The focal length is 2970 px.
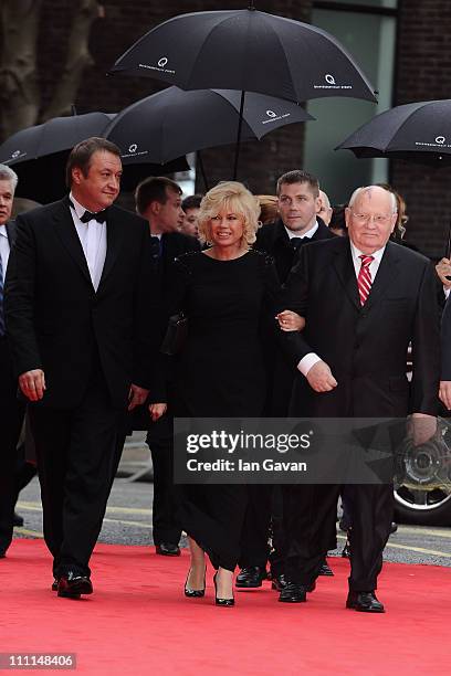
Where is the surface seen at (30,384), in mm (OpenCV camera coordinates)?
(-865, 208, 13151)

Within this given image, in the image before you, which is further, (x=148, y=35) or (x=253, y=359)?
(x=148, y=35)

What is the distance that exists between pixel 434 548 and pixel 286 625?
20.3 ft

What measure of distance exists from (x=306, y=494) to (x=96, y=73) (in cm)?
1805

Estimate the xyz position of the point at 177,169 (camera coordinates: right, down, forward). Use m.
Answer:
(-0.30, -1.07, 18.80)

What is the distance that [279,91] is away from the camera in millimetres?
14998

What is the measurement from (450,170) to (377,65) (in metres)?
1.38

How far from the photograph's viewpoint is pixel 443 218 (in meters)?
31.7

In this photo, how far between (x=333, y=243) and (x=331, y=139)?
18358 mm

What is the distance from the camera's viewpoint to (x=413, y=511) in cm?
2039

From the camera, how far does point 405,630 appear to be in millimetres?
12403

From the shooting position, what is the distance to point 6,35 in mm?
28416

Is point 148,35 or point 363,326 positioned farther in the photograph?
point 148,35

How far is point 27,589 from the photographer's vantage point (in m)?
13.8

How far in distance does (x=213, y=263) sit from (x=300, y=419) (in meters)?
0.83

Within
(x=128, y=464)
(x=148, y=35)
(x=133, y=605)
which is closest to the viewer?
(x=133, y=605)

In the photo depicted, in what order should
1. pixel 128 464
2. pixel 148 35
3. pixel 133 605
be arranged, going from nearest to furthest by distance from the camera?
pixel 133 605 → pixel 148 35 → pixel 128 464

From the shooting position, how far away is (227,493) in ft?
44.1

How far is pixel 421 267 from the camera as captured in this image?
44.1ft

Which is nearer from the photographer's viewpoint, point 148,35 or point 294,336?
point 294,336

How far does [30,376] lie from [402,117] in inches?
171

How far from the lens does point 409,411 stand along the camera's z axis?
43.9 ft

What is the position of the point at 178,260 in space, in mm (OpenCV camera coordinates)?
(-218, -362, 13795)
